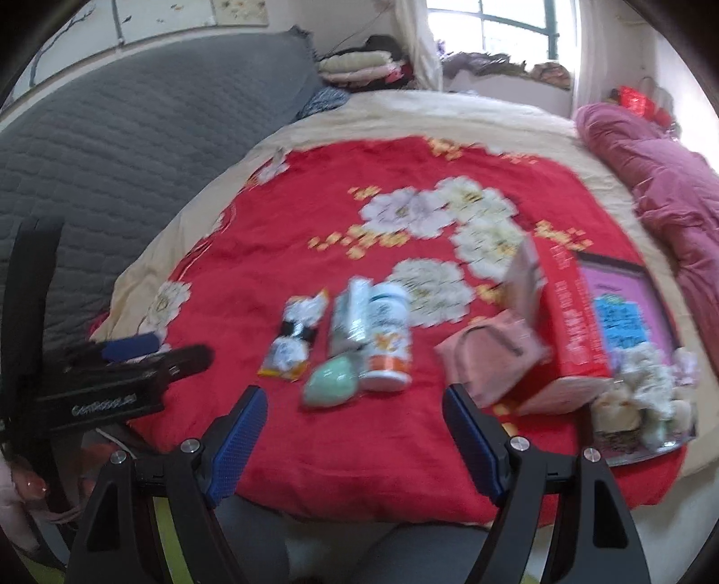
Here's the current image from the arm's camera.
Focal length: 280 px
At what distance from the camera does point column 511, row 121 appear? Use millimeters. 839 mm
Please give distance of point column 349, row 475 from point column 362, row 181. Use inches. 20.6 in
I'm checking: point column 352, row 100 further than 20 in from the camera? Yes
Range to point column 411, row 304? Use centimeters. 32.1 cm
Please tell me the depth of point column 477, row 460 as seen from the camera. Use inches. 3.0 in
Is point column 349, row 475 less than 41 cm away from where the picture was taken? Yes
